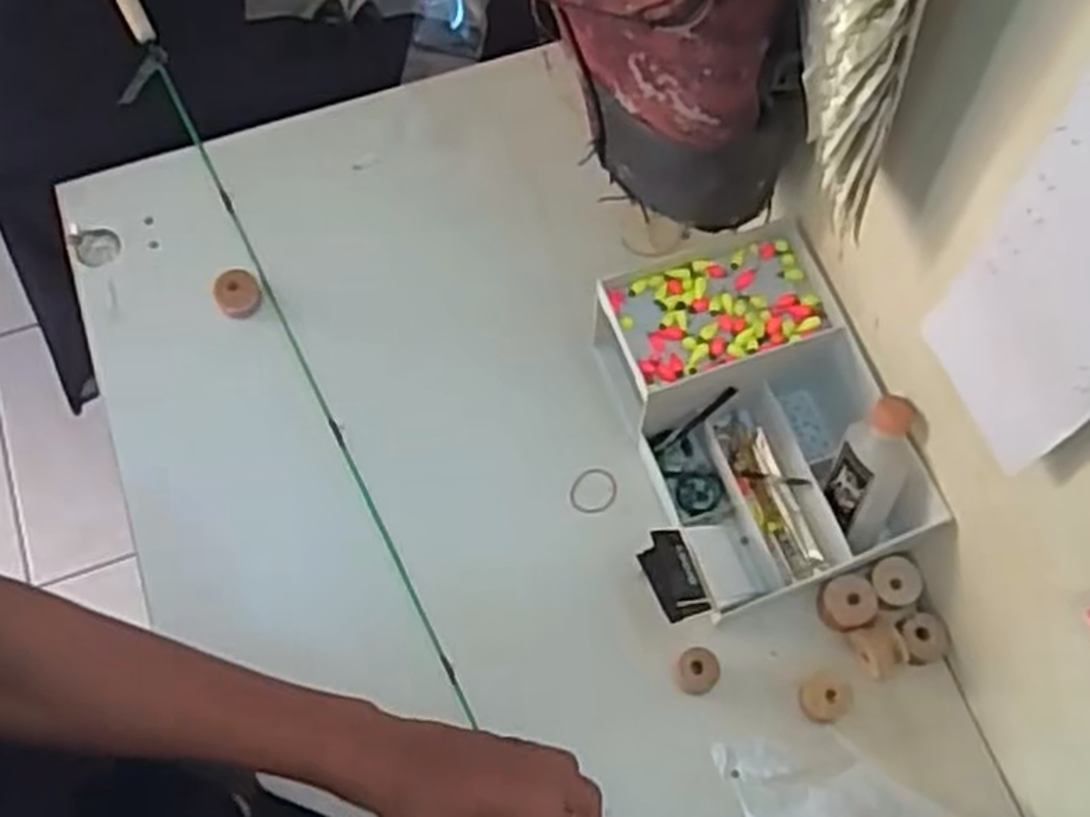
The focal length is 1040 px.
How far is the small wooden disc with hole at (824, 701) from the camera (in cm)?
67.9
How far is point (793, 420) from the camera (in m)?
0.66
